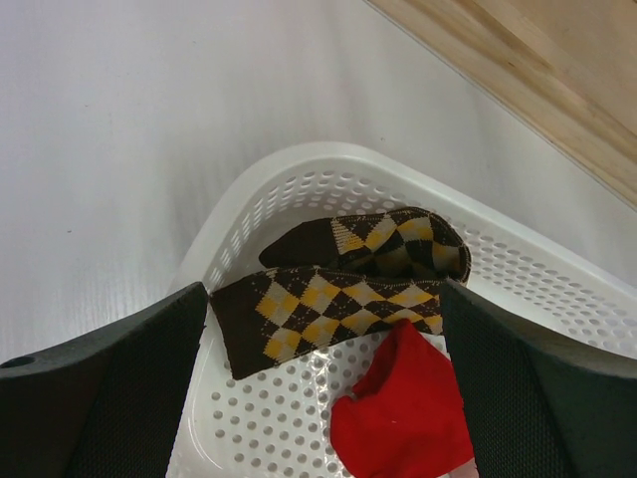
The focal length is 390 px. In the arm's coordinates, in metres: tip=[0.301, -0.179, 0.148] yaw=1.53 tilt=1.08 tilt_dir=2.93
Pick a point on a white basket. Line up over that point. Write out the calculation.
White basket: pixel (260, 425)
Going straight down, the gripper lands at: (272, 297)
Offset right in the picture ≈ -0.001 m
Offset up in the picture ≈ -0.085 m
Picture right, in the arm's axes = (cos(yaw), sin(yaw)) = (cos(1.53), sin(1.53)) = (0.041, 0.999)
Picture up, in the arm's axes = (-sin(yaw), cos(yaw)) = (-0.999, 0.041)
Move = offset right × picture right + offset up × picture up = -0.001 × (0.041, 0.999) + (-0.085) × (-0.999, 0.041) = (0.085, -0.004) m
New position = tip + move = (0.301, -0.179) + (0.085, -0.004) = (0.386, -0.183) m
Distance to move = √(0.085² + (-0.004)²) = 0.085 m
Lined up before the move (within 0.02 m)? 0.085 ≥ 0.02, so no
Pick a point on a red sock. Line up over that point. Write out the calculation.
Red sock: pixel (403, 430)
Going straight down, the gripper lands at: (272, 297)
Offset right in the picture ≈ 0.087 m
Offset up in the picture ≈ -0.086 m
Picture right, in the arm's axes = (cos(yaw), sin(yaw)) = (cos(1.53), sin(1.53)) = (0.041, 0.999)
Picture up, in the arm's axes = (-sin(yaw), cos(yaw)) = (-0.999, 0.041)
Move = offset right × picture right + offset up × picture up = 0.087 × (0.041, 0.999) + (-0.086) × (-0.999, 0.041) = (0.089, 0.083) m
New position = tip + move = (0.301, -0.179) + (0.089, 0.083) = (0.390, -0.096) m
Distance to move = √(0.089² + 0.083²) = 0.122 m
Lined up before the move (within 0.02 m)? 0.122 ≥ 0.02, so no
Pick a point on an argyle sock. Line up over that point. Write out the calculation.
Argyle sock: pixel (410, 243)
Going straight down, the gripper lands at: (272, 297)
Offset right in the picture ≈ 0.097 m
Offset up in the picture ≈ 0.038 m
Picture right, in the arm's axes = (cos(yaw), sin(yaw)) = (cos(1.53), sin(1.53)) = (0.041, 0.999)
Picture up, in the arm's axes = (-sin(yaw), cos(yaw)) = (-0.999, 0.041)
Move = offset right × picture right + offset up × picture up = 0.097 × (0.041, 0.999) + 0.038 × (-0.999, 0.041) = (-0.034, 0.098) m
New position = tip + move = (0.301, -0.179) + (-0.034, 0.098) = (0.267, -0.081) m
Distance to move = √((-0.034)² + 0.098²) = 0.104 m
Lined up before the move (within 0.02 m)? 0.104 ≥ 0.02, so no
